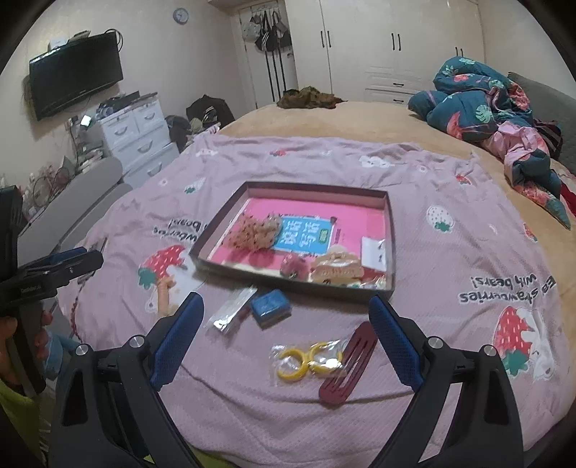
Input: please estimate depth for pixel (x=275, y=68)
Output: Approximately 2576 mm
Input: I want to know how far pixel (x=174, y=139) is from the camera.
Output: Approximately 1487 mm
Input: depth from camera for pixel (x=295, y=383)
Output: Approximately 202 mm
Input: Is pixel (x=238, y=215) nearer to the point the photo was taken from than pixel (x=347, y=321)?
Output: No
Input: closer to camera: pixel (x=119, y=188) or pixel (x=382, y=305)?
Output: Pixel (x=382, y=305)
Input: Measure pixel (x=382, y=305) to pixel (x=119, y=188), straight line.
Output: Approximately 1462 mm
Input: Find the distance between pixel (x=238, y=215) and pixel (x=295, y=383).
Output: Approximately 335 mm
